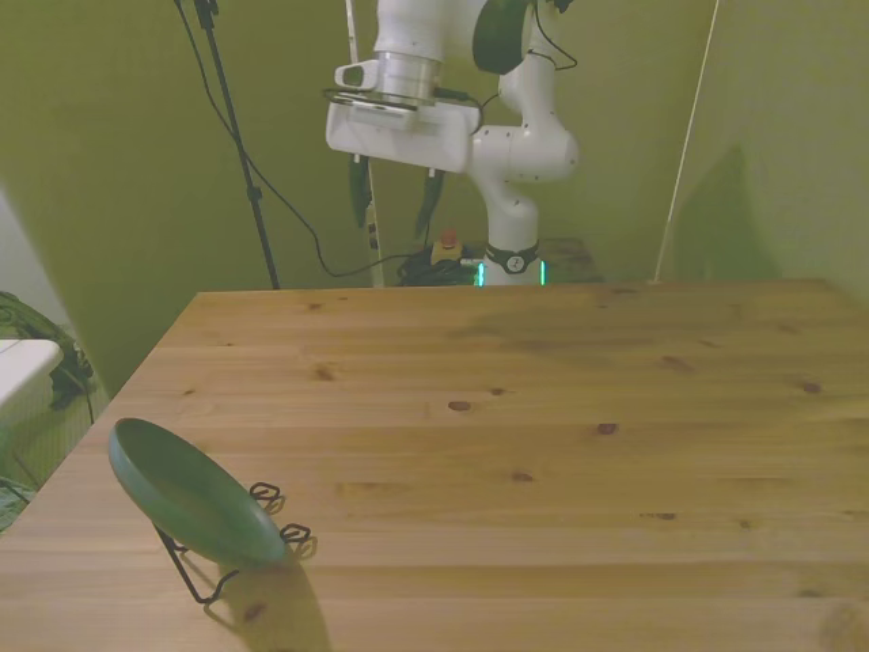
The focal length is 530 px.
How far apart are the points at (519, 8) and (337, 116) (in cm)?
26.5
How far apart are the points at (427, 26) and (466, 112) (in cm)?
10.5
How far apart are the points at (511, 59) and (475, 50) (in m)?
0.048
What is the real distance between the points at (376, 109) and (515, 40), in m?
0.195
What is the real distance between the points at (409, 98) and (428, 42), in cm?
6.6
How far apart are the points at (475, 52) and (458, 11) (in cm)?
5.1
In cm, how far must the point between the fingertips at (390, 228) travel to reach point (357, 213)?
5.0
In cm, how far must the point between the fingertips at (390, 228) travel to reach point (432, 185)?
9.3
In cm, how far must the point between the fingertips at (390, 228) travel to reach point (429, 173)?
10.2
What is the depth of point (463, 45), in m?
0.681
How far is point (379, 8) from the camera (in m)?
0.624
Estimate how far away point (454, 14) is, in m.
0.666
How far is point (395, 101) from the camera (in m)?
0.657
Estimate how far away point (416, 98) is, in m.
0.646
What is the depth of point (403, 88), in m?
0.638
